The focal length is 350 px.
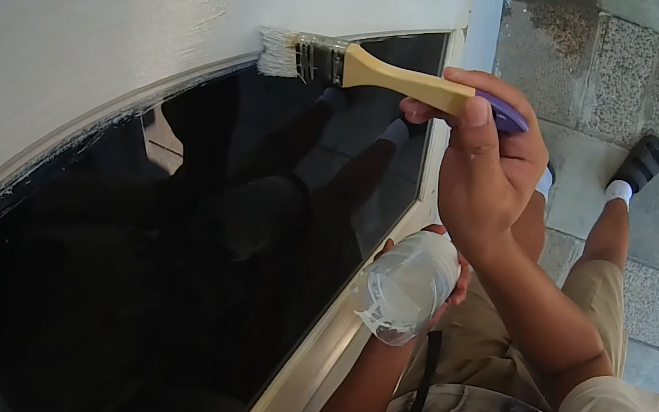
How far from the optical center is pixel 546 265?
1132 mm

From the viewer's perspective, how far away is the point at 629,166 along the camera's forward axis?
0.744 m

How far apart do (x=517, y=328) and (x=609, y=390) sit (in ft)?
0.390

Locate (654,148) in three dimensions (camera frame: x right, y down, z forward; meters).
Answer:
(0.953, -0.218, 0.694)

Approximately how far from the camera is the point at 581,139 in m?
0.868

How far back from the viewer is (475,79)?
0.571 feet

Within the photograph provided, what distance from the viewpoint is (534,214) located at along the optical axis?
78.4cm

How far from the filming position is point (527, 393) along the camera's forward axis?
371 mm

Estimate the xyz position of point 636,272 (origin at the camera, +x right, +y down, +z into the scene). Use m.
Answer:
(1.137, 0.223, 0.904)

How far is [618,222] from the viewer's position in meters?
0.650

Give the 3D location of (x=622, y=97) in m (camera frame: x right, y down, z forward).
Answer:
(0.844, -0.372, 0.729)

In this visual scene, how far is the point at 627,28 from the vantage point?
2.063 ft

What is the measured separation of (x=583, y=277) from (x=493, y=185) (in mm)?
503

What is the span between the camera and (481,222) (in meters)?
0.200
